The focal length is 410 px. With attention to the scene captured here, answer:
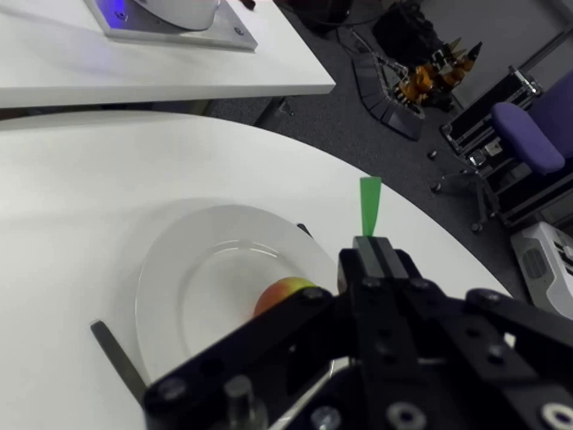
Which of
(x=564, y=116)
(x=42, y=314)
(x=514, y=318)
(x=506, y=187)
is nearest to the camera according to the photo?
(x=514, y=318)

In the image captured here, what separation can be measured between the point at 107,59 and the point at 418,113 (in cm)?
272.5

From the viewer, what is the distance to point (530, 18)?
328.0cm

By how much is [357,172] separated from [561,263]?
7.360ft

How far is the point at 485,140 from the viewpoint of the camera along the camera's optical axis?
9.094ft

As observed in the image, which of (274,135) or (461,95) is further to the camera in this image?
(461,95)

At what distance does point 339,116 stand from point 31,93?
210.1cm

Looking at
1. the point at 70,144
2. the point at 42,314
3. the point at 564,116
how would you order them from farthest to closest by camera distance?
the point at 564,116 → the point at 70,144 → the point at 42,314

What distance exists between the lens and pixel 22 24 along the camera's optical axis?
418mm

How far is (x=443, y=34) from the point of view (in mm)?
3754

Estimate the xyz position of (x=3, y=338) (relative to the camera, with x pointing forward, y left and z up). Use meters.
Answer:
(0.288, 0.198, -0.086)

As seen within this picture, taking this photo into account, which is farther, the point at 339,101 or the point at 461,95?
the point at 461,95

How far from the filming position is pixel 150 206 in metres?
0.420

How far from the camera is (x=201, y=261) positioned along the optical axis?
405 mm

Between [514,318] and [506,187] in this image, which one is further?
[506,187]

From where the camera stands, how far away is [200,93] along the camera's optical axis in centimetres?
54.8

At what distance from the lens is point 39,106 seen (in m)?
0.400

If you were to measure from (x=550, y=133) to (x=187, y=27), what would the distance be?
255.3 centimetres

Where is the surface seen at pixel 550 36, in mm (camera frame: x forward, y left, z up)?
(3205, -2084, 1414)

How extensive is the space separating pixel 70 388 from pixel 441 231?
2.127 feet

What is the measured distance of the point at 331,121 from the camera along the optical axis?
2.280 meters

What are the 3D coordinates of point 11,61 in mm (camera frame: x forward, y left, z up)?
(385, 257, 144)

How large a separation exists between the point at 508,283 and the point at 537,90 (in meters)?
1.351
